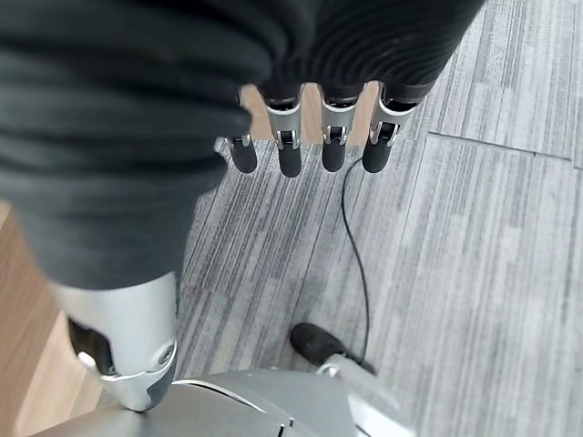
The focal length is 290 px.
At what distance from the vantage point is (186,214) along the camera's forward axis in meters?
0.067

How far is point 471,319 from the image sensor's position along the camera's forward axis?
0.555m

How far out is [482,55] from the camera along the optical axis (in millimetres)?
678

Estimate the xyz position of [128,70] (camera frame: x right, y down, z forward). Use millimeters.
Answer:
(-23, -24, 43)

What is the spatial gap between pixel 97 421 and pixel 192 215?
10.5cm

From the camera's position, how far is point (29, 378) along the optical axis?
0.564 m

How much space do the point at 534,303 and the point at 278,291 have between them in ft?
1.633

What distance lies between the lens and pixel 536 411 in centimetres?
51.1

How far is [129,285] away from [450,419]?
0.666 m

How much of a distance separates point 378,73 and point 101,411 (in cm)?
14.8

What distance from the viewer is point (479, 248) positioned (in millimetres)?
583

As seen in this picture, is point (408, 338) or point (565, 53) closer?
point (408, 338)

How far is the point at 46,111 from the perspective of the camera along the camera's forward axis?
4.1 cm

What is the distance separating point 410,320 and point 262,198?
404 mm

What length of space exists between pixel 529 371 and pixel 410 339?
21.8cm

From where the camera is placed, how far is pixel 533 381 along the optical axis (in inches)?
20.56

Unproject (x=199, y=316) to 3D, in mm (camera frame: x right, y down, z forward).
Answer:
(-172, 184, 619)

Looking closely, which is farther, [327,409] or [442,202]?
[442,202]

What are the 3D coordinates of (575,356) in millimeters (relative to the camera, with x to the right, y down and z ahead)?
(557, 235, 524)

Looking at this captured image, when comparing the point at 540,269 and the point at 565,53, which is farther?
the point at 565,53

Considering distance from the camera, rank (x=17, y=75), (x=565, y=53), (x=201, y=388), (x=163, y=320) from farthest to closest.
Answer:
(x=565, y=53), (x=201, y=388), (x=163, y=320), (x=17, y=75)

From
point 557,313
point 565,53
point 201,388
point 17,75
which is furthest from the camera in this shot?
point 565,53

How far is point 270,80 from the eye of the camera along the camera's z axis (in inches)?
3.51
